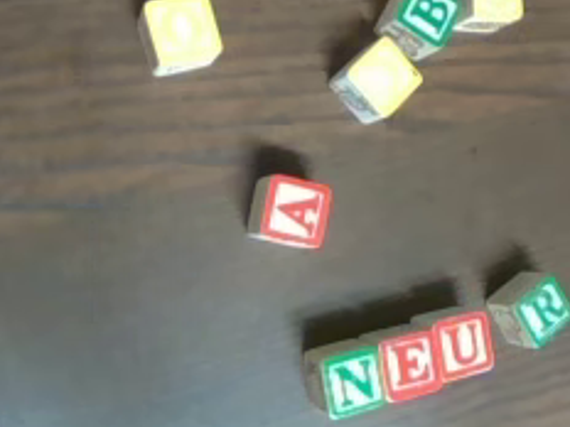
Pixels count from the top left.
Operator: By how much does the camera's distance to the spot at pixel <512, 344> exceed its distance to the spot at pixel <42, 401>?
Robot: 6.2 centimeters
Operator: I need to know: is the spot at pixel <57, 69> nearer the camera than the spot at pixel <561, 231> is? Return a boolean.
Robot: True
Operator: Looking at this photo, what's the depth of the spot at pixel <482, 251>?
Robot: 43.7 centimeters
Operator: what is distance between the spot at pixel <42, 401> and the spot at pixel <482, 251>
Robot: 23.4 centimeters
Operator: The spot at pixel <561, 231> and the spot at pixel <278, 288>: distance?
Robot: 17.1 centimeters
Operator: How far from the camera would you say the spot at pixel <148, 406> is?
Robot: 39.0 centimeters
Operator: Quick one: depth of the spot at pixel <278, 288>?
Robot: 40.7 centimeters
